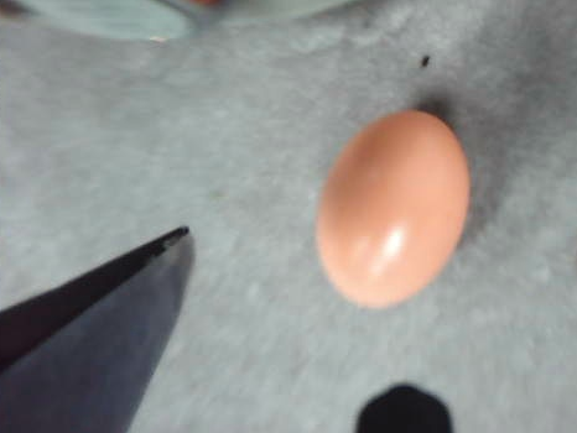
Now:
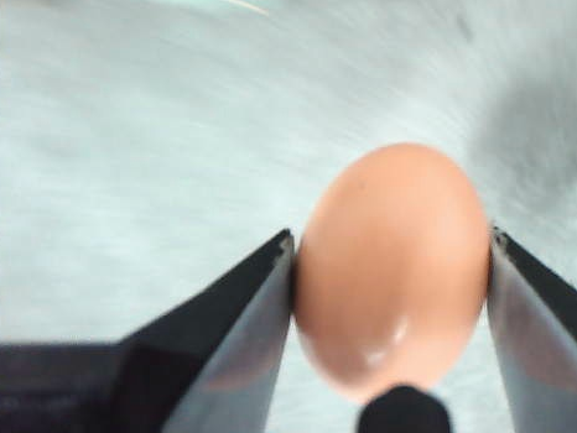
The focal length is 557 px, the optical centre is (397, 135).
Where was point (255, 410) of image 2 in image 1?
on the gripper
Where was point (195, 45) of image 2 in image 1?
[136, 70]
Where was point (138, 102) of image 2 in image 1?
[77, 129]
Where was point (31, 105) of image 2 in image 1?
out of view
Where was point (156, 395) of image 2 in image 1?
on the gripper
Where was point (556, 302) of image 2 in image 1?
on the gripper
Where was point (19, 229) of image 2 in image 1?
out of view
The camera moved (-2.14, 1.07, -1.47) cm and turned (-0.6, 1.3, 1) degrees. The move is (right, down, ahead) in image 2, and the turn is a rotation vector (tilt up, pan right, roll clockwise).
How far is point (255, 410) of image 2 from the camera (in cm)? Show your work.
In image 1: it moves with the camera, so can't triangulate
Depth by eye ≈ 10.2 cm
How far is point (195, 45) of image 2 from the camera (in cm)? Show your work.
In image 1: (136, 70)
Lens distortion: small
With the camera's turn undone = (136, 70) rotated by (0.6, -1.3, -1) degrees = (119, 68)
Shift in x = 119 - 195 = -76 px
Pixels from centre = 119 - 397 = -278 px
Depth = (focal length · move right - pixels from centre · move ahead) / shift = (557 · (-2.14) - (-278) · (-1.47)) / (-76) = (-1191.98 - 408.66) / (-76) = -1600.64 / (-76) = 21.1 cm
